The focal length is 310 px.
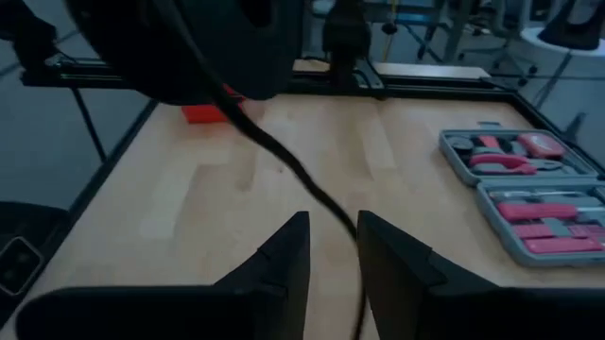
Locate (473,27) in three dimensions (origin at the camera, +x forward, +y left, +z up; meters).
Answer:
(3.290, -1.816, 1.553)

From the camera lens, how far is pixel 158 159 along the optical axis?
464 mm

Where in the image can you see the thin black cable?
(302, 174)

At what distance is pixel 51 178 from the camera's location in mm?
1476

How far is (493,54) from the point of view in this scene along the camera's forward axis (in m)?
3.067

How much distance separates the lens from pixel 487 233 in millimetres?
385

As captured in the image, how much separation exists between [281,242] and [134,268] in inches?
12.43

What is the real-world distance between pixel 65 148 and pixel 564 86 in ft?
12.588

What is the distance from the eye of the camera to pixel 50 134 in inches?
68.00

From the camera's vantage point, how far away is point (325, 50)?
1.954ft

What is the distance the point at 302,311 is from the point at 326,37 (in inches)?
21.93

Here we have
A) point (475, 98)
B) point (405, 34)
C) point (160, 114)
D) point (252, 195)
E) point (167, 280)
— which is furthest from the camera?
point (405, 34)

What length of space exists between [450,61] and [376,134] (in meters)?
2.684

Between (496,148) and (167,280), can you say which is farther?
(496,148)

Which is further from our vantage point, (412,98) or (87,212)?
(412,98)

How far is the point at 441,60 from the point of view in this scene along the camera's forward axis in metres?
2.861

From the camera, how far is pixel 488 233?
0.385 meters

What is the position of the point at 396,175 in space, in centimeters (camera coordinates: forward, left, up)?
(46.2, -13.7, -0.6)
